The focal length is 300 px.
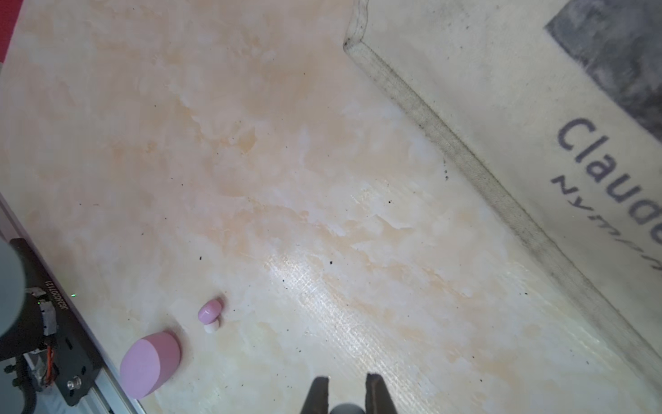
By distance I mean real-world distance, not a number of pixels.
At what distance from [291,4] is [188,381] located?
317 mm

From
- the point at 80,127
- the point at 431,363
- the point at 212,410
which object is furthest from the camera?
the point at 80,127

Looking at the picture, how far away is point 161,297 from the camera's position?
0.295 meters

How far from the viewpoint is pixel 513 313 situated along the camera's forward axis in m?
0.177

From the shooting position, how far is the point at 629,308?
0.152 meters

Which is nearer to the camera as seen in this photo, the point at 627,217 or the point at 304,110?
the point at 627,217

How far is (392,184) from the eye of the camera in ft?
0.683

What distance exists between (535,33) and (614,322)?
151 millimetres

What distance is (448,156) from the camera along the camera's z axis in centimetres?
19.2

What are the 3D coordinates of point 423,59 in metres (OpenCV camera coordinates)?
(0.050, -0.073, 0.164)

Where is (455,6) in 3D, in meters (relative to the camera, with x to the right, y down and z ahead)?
(0.053, -0.080, 0.131)

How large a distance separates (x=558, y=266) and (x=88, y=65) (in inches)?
18.08

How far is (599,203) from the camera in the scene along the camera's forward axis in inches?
4.53

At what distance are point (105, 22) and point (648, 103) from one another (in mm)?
436

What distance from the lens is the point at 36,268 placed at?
1.207 ft

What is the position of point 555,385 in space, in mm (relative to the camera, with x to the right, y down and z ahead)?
(133, 98, 167)

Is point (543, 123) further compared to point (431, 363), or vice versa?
point (431, 363)

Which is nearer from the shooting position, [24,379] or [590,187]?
[590,187]

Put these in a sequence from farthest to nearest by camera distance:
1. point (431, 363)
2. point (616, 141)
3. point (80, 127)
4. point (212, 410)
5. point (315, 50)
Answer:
1. point (80, 127)
2. point (212, 410)
3. point (315, 50)
4. point (431, 363)
5. point (616, 141)

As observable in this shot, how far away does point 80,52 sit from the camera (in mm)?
347

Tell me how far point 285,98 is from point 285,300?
149 mm

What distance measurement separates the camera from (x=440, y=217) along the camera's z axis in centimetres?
19.5

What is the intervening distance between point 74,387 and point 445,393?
380 mm
